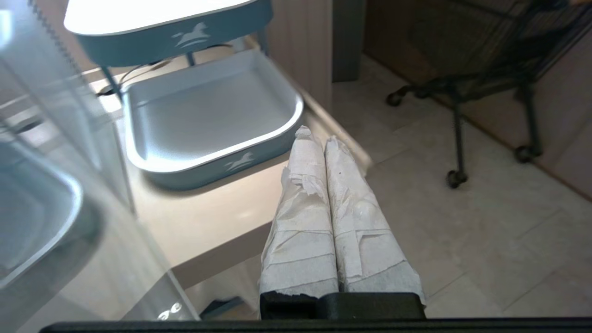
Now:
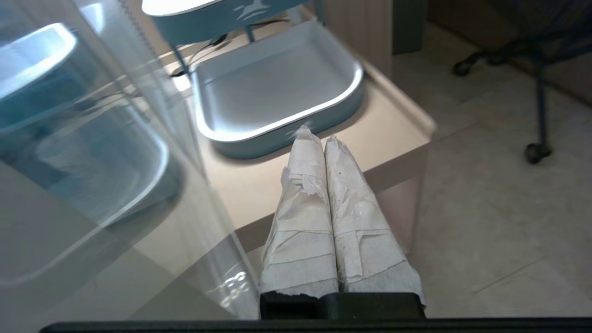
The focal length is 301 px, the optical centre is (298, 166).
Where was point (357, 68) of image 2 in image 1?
[298, 100]
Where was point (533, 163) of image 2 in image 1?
[453, 187]
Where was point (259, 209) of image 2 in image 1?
[197, 245]
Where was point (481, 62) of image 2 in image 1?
[410, 94]
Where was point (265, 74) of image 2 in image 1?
[205, 99]
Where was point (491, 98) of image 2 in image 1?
[418, 127]
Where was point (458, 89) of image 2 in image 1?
[390, 119]
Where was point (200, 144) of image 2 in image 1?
[129, 174]
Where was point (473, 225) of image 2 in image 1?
[405, 246]
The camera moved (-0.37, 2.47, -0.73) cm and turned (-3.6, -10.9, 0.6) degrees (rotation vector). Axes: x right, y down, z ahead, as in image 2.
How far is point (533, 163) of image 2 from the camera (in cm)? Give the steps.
Match in image 1: (453, 187)
Lens distortion: small
Without the rotation = (453, 187) rotated by (3.6, 10.9, -0.6) degrees = (534, 167)
Shift in y = 167 - 163 = 4 px, too small to triangulate
Depth by eye ≈ 145.0 cm
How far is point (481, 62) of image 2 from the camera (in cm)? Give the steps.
Match in image 1: (410, 94)
Lens distortion: small
Without the rotation = (410, 94) rotated by (3.6, 10.9, -0.6) degrees = (483, 64)
Shift in x = 483 - 481 = 2 px, too small to triangulate
Depth by eye ≈ 198.1 cm
